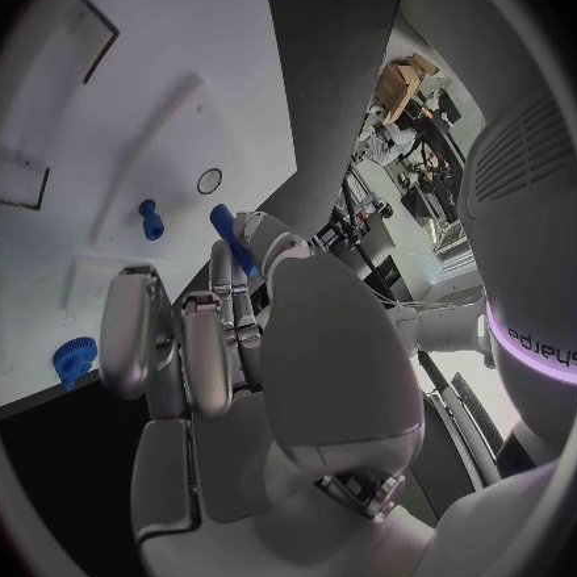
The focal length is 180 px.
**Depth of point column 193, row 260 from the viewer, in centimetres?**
approx. 19.9 centimetres

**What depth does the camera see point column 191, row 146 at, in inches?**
approx. 3.4 inches

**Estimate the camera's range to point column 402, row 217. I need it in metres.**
approx. 2.852 metres

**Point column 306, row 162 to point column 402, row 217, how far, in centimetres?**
approx. 351.6 centimetres

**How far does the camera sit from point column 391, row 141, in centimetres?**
approx. 198.7 centimetres

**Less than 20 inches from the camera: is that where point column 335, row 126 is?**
yes

